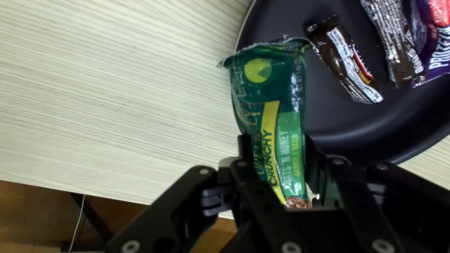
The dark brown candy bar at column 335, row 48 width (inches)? Roughly 1.3 in.
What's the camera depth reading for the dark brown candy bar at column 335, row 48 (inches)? Roughly 9.9 in.
